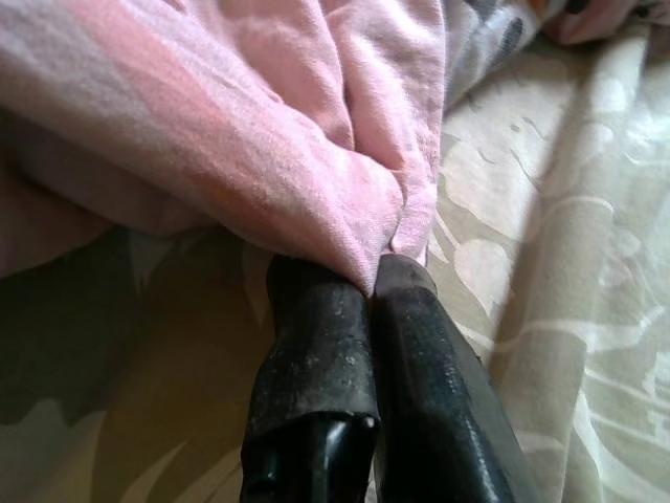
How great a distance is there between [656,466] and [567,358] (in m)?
0.055

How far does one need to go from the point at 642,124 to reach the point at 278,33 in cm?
20.3

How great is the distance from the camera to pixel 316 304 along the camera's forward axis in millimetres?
62

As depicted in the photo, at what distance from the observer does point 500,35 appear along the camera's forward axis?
0.505 feet

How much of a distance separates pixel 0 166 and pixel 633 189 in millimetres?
230

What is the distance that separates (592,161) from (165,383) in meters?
0.181

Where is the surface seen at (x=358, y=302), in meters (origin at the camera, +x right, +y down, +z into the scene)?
(0.004, 0.009, 0.066)

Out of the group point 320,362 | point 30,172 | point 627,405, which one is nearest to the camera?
point 320,362

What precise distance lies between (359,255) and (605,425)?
0.412 feet

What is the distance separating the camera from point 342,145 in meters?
0.093

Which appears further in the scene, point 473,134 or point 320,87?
point 473,134

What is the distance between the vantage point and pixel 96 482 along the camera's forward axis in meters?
0.100

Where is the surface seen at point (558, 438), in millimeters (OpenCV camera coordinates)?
(67, 57, 121)

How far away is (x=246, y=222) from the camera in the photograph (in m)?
0.064

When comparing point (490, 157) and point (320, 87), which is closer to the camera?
point (320, 87)

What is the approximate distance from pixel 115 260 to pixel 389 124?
7.6cm

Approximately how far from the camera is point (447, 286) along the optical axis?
0.129 m

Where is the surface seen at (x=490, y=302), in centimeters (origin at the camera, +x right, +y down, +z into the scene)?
(5.1, 1.8, 13.3)

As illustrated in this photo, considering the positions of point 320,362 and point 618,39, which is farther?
point 618,39

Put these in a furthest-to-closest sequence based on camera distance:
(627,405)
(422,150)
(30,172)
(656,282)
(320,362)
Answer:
(656,282) → (627,405) → (422,150) → (30,172) → (320,362)

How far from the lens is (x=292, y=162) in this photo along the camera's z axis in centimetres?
6.4

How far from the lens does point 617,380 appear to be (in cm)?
14.9

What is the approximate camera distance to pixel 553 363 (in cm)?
13.1
